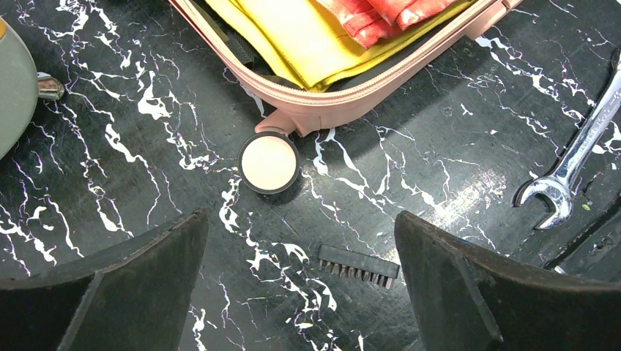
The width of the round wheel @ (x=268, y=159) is 5.1cm.
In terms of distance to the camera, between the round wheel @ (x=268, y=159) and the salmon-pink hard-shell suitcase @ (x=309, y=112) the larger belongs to the round wheel.
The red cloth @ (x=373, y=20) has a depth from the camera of 26.9cm.
